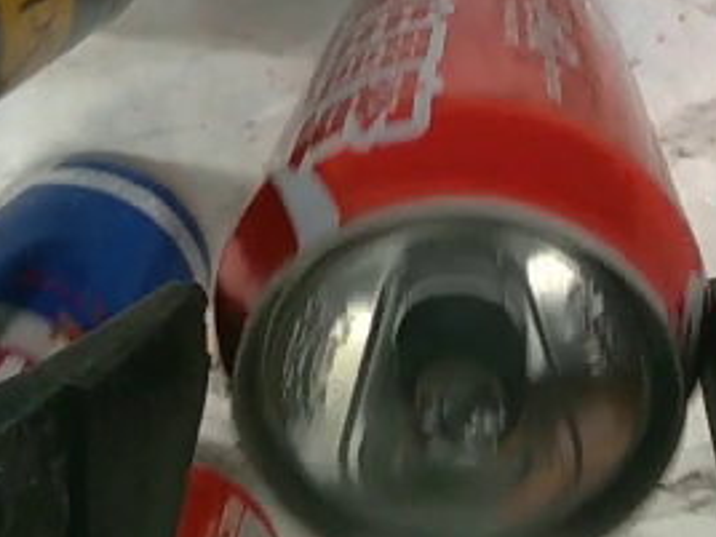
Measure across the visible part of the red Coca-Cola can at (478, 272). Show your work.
True size ≈ 5.7 cm
Edges: (272, 166), (688, 380)
Size in the image = √((688 - 272)² + (380 - 166)²) = 468 px
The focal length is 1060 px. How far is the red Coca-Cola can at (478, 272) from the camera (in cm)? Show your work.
Depth = focal length × true size / size in the image = 1060 × 5.7 / 468 = 12.9 cm
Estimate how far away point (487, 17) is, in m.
0.16
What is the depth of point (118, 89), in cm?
22.8
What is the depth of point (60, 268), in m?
0.19
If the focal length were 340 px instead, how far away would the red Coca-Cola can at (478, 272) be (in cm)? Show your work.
Depth = focal length × true size / size in the image = 340 × 5.7 / 468 = 4.1 cm
